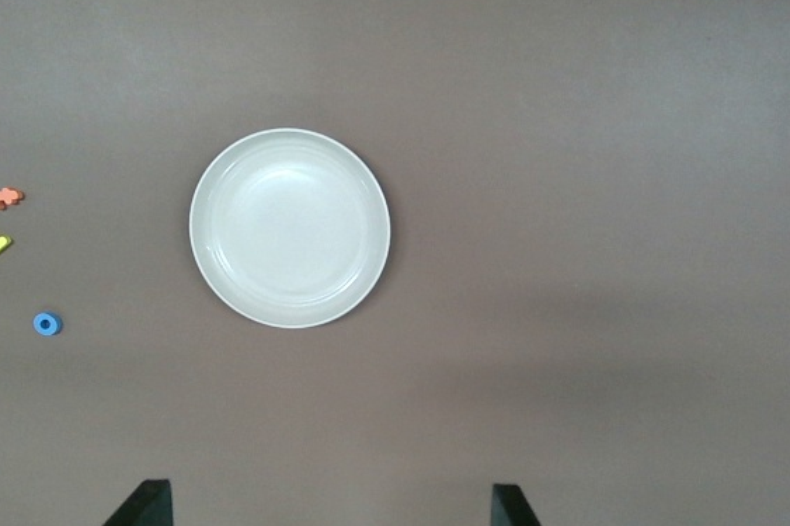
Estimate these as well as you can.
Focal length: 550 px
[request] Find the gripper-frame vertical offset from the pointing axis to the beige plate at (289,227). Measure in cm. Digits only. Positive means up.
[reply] 8.5
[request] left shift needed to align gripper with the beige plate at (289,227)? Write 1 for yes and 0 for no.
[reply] 1
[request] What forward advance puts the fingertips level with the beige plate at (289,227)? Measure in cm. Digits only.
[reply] 40.7
